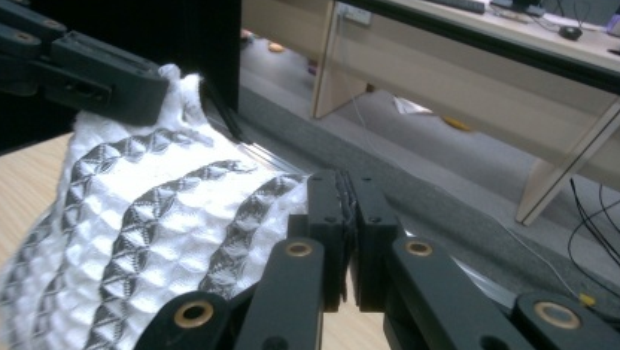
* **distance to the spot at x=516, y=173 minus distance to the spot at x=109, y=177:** 1.70 metres
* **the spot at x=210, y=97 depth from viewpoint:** 1.49 metres
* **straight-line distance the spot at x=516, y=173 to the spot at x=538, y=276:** 0.73 metres
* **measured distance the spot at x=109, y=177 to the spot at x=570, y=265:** 1.74 metres
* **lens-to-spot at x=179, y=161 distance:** 0.14 metres
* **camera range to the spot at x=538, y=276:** 1.30 metres
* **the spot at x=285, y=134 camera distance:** 1.77 metres
